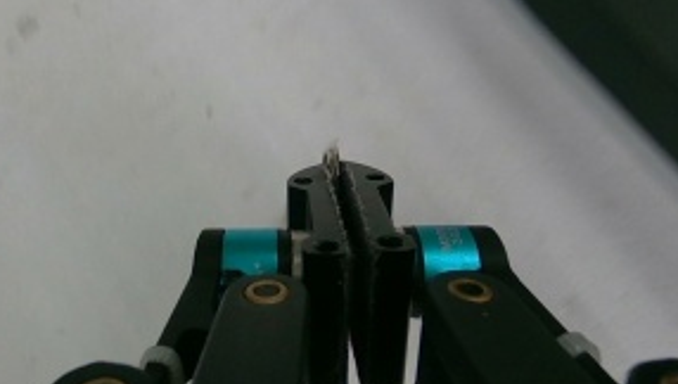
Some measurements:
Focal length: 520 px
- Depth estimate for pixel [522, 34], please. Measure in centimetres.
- 17.4 cm
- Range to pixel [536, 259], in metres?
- 0.164 m
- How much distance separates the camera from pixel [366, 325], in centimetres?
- 8.5 cm
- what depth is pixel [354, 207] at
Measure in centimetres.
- 9.6 cm
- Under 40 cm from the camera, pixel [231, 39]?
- yes
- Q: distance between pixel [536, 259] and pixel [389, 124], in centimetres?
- 6.1 cm
